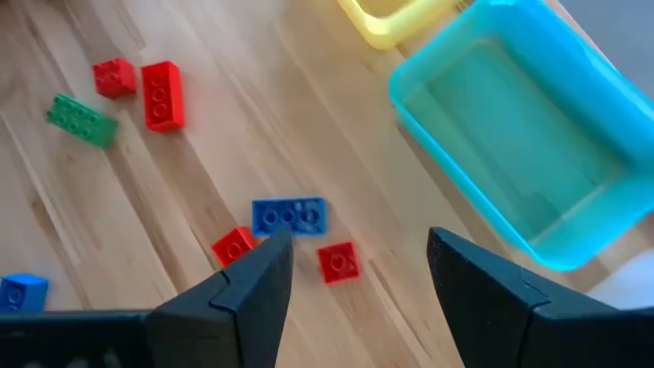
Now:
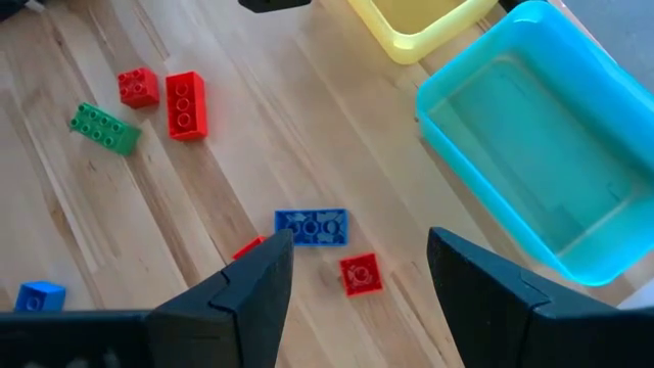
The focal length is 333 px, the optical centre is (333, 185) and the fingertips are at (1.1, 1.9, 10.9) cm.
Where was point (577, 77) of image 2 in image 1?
[555, 61]
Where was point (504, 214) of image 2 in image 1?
[477, 200]
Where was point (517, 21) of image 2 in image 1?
[494, 4]
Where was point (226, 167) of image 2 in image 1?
[204, 157]
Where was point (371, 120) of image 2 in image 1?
[348, 106]
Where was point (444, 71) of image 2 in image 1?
[418, 55]
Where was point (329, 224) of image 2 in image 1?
[307, 213]
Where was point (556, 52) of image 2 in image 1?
[533, 36]
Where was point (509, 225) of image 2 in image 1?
[484, 211]
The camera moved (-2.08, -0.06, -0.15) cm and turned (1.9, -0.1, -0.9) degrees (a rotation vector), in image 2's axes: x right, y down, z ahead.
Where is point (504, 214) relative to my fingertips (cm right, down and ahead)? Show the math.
In image 1: (477, 200)
Lens distortion: small
With the camera's turn undone = (477, 200) rotated by (-1.9, 0.1, 0.9) degrees = (478, 213)
Shift in x = 478 - 504 = -26 px
Pixels from centre = 478 - 333 = 145 px
Depth = (focal length * move right - pixels from centre * move ahead) / shift = (333 * (-2.08) - 145 * (-0.15)) / (-26) = (-692.64 - (-21.75)) / (-26) = -670.89 / (-26) = 25.8 cm
Right of the camera = (x - centre x) * depth / focal length = (504 - 333) * 25.8 / 333 = 13.2 cm
Down from the camera = (y - centre y) * depth / focal length = (214 - 185) * 25.8 / 333 = 2.2 cm
Offset = (right, down, depth) - fingertips = (13.2, 2.2, 25.8) - (1.1, 1.9, 10.9) = (12.1, 0.3, 14.9) cm
Is that point where the fingertips would close? no
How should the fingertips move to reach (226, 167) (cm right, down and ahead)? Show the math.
In image 1: (204, 157)
Lens distortion: small
With the camera's turn undone = (204, 157) rotated by (-1.9, 0.1, 0.9) degrees = (205, 166)
Shift in x = 205 - 226 = -21 px
Pixels from centre = 205 - 333 = -128 px
Depth = (focal length * move right - pixels from centre * move ahead) / shift = (333 * (-2.08) - (-128) * (-0.15)) / (-21) = (-692.64 - 19.2) / (-21) = -711.84 / (-21) = 33.9 cm
Right of the camera = (x - centre x) * depth / focal length = (226 - 333) * 33.9 / 333 = -10.9 cm
Down from the camera = (y - centre y) * depth / focal length = (167 - 185) * 33.9 / 333 = -1.8 cm
Offset = (right, down, depth) - fingertips = (-10.9, -1.8, 33.9) - (1.1, 1.9, 10.9) = (-12.0, -3.7, 23.0) cm
Is that point where the fingertips would close? no
